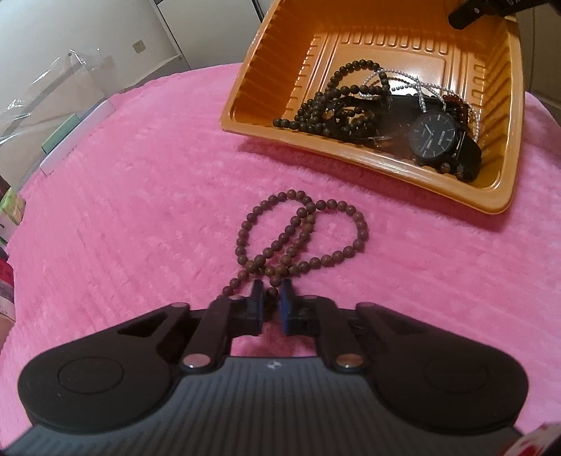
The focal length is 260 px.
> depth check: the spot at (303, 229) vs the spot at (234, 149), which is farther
The spot at (234, 149) is the more distant one.
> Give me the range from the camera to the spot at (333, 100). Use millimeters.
The camera is 196 mm from the spot at (333, 100).
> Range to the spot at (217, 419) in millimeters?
It's roughly 40 mm from the lens.
